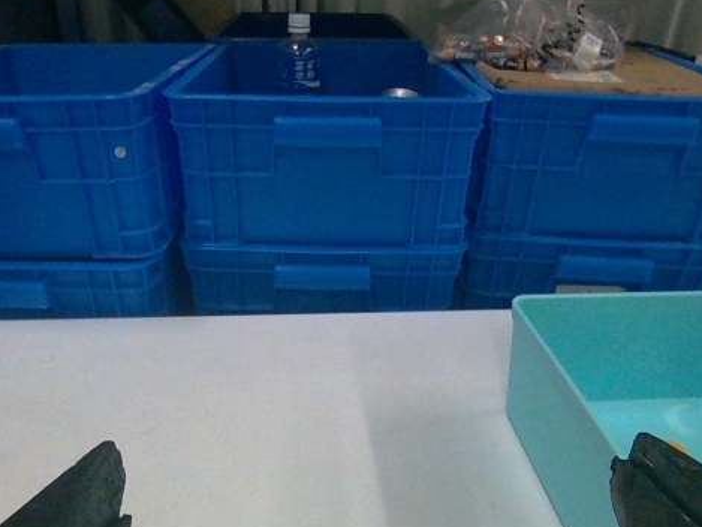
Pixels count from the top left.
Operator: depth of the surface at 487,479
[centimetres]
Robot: About 42 centimetres.
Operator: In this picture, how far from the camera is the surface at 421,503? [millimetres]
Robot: About 404 millimetres.
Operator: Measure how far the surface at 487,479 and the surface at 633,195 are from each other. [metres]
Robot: About 0.40 metres.
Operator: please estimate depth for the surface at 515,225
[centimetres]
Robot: About 70 centimetres.
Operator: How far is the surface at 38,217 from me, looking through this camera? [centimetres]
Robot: About 58 centimetres.
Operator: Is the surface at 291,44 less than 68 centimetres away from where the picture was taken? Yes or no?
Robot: No.
